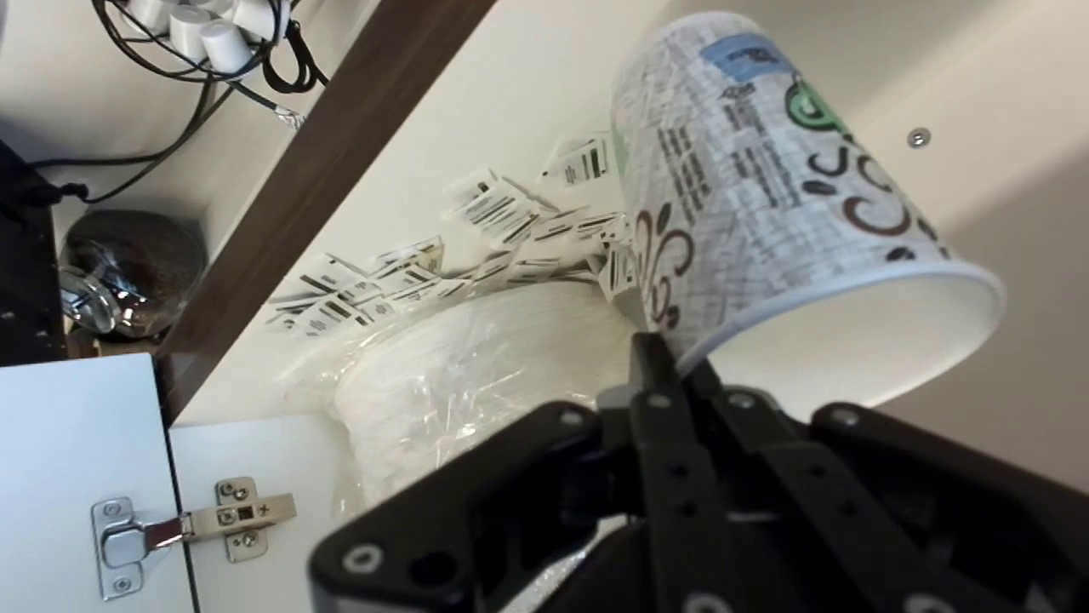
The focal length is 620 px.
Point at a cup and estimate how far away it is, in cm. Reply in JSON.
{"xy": [806, 286], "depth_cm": 13.2}
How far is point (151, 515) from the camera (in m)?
0.382
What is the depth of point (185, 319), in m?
0.401
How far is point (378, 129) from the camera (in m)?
0.262
